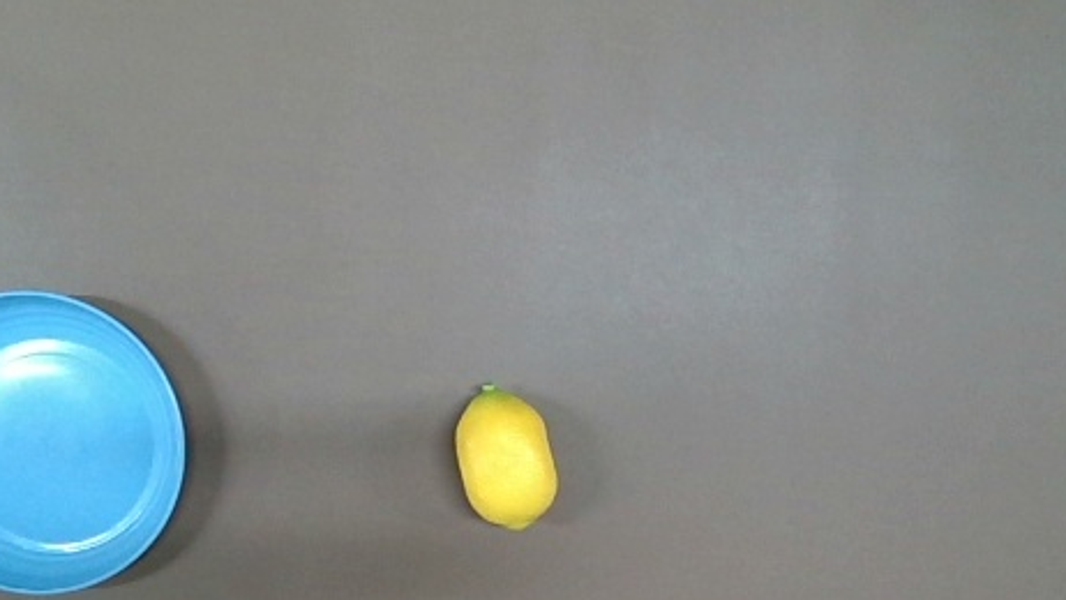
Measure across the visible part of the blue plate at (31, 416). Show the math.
True span ≈ 19.7 cm
Edges: (31, 294), (31, 591)
Span in pixels = 591 − 294 = 297 px
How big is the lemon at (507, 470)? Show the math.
True span ≈ 9.4 cm
Edges: (488, 384), (521, 527)
Span in pixels = √((521 − 488)² + (527 − 384)²) = 147 px
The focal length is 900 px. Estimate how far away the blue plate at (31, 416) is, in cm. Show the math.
Distance = focal length × true span / span in pixels = 900 × 19.7 / 297 = 59.7 cm
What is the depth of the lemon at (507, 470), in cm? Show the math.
Distance = focal length × true span / span in pixels = 900 × 9.4 / 147 = 57.6 cm
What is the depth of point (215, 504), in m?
0.605
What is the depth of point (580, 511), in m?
0.605
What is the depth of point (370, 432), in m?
0.600
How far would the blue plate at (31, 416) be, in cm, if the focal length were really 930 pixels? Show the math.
Distance = focal length × true span / span in pixels = 930 × 19.7 / 297 = 61.7 cm
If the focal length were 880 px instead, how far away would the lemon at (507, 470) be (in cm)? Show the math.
Distance = focal length × true span / span in pixels = 880 × 9.4 / 147 = 56.3 cm
